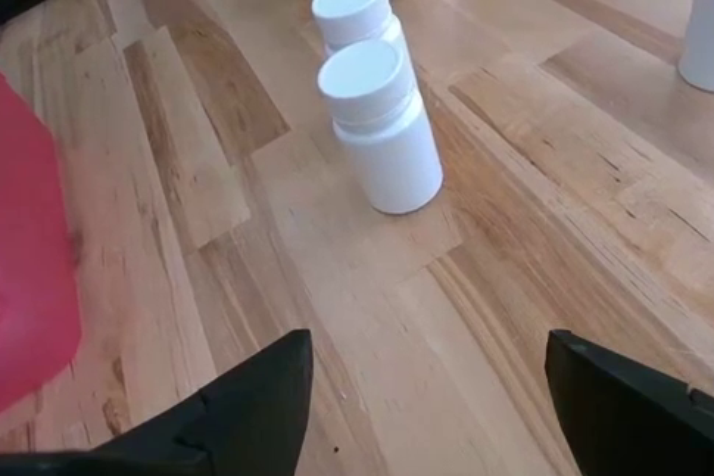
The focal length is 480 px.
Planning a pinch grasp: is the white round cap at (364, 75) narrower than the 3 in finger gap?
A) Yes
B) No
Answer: A
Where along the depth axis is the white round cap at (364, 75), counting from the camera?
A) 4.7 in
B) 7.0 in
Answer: B
